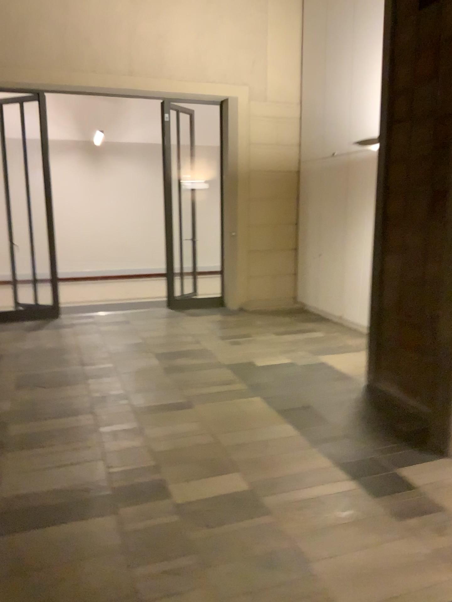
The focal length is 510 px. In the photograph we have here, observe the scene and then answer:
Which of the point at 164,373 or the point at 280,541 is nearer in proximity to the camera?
the point at 280,541

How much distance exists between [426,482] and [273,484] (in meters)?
0.88

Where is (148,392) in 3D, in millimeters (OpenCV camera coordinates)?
(-650, 834, 4277)

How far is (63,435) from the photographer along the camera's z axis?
11.5ft

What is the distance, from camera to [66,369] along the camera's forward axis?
4871 mm

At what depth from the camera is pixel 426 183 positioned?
145 inches

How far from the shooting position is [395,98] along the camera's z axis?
3988 millimetres

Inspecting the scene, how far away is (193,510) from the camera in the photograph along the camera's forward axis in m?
2.64

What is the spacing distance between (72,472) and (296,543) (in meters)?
1.41

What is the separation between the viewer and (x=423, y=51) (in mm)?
3648

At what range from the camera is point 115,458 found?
3178 mm

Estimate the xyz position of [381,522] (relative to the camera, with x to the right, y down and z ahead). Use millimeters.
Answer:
(786, 1146, 2539)

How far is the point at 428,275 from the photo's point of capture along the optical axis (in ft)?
12.0

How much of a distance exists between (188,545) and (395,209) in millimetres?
2928

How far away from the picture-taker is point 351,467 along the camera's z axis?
3057 mm

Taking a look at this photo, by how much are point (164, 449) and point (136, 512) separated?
27.4 inches

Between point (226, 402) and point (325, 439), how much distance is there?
0.95 metres

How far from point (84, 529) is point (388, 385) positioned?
2.74 meters

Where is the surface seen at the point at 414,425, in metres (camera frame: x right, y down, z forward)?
(1.36, 0.94, 3.62)
